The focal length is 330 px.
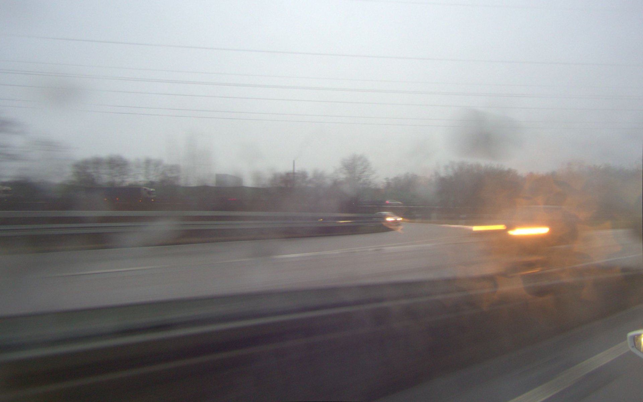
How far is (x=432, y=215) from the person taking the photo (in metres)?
43.8

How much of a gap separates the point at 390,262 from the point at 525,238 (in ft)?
19.6

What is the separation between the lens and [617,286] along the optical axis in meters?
5.55

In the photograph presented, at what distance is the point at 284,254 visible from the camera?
30.1ft

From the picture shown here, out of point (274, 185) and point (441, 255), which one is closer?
point (441, 255)

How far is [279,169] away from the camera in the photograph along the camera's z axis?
3488 centimetres

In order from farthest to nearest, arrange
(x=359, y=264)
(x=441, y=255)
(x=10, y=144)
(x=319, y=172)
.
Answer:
(x=319, y=172) → (x=10, y=144) → (x=441, y=255) → (x=359, y=264)

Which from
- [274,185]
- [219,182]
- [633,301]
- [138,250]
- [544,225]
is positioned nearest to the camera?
[633,301]

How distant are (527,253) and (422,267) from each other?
545 centimetres

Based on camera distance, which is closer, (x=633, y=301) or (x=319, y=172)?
(x=633, y=301)

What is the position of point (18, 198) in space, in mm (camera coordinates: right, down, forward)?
(-12698, -190, 13697)

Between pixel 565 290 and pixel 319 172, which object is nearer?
pixel 565 290

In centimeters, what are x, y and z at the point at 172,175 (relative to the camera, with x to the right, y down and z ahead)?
(-1282, -226, 2787)

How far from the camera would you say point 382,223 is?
26094 mm

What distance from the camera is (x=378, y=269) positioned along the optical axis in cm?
726

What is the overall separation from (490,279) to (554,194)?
174ft

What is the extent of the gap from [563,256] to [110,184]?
662 inches

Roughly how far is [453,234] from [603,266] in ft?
27.6

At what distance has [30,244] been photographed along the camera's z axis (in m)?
10.3

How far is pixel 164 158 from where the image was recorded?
2754 cm

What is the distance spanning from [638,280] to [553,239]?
508 cm

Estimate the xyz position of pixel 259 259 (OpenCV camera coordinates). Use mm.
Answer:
(-1670, 1392, 8565)

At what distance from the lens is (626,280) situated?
581 cm
